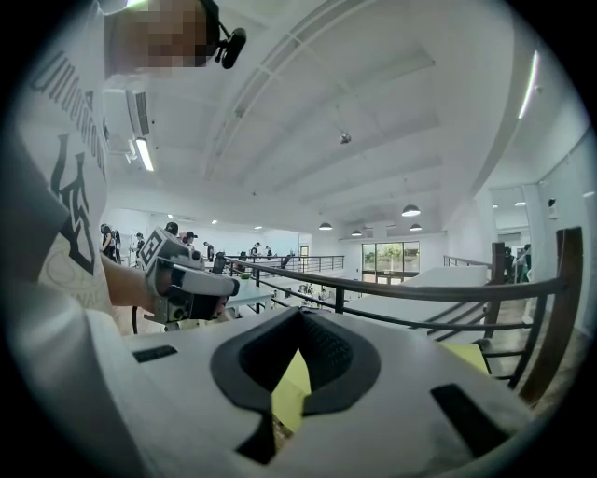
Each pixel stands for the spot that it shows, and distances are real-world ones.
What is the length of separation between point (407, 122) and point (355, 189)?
10.204ft

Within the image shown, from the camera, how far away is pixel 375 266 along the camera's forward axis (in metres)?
7.446

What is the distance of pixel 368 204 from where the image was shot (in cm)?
599.5

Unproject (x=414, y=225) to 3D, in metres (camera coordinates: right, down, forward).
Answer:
(5.302, -0.494, 5.385)

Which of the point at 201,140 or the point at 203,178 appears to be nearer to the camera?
the point at 201,140

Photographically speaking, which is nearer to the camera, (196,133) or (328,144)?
(196,133)

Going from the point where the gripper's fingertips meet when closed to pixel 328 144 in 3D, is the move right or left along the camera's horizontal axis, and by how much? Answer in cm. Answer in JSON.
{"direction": "right", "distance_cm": 76.0}

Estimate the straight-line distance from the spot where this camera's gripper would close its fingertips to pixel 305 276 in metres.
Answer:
1.314

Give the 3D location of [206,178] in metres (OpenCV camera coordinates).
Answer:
(-3.013, -1.876, 3.932)

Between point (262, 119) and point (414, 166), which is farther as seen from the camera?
point (414, 166)

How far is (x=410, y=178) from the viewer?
3918 millimetres

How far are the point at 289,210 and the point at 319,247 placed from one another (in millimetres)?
2527

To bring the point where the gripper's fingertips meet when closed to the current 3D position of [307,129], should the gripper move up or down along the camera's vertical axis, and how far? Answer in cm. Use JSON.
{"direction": "up", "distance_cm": 244.0}

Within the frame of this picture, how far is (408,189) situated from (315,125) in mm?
4428

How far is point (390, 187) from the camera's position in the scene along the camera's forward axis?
15.298 ft

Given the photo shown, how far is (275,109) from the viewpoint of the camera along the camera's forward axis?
2.146m

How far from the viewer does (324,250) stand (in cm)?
740.1

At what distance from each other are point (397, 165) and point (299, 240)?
507.7cm

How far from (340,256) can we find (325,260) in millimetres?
1136

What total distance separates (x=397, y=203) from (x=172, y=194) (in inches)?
351.26

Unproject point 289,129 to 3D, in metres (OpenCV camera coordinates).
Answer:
(-0.208, -2.386, 2.698)

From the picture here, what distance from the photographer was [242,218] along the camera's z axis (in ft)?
16.855

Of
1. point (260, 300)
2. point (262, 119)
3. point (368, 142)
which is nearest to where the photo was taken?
point (260, 300)

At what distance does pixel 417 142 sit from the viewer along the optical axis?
96.78 inches

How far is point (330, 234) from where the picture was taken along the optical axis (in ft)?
24.856

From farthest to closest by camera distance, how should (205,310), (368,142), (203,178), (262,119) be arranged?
1. (203,178)
2. (368,142)
3. (262,119)
4. (205,310)

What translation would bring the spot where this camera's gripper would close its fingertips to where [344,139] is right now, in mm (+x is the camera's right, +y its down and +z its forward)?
(747, -1618, 1854)
